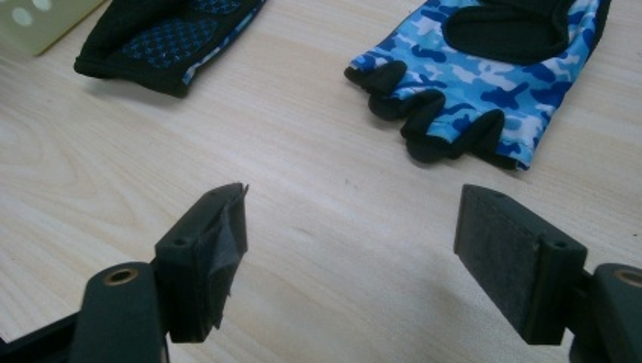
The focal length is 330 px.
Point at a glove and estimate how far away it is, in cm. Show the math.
Location: (473, 68)
Edge pixels: (359, 84), (571, 84)
Span in pixels = 571 - 359 = 212 px
Real span: about 8.8 cm
Distance from the camera = focal length * real span / span in pixels = 330 * 8.8 / 212 = 13.7 cm
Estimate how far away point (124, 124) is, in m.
0.176
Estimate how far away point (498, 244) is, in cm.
7.7
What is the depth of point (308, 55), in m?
0.183
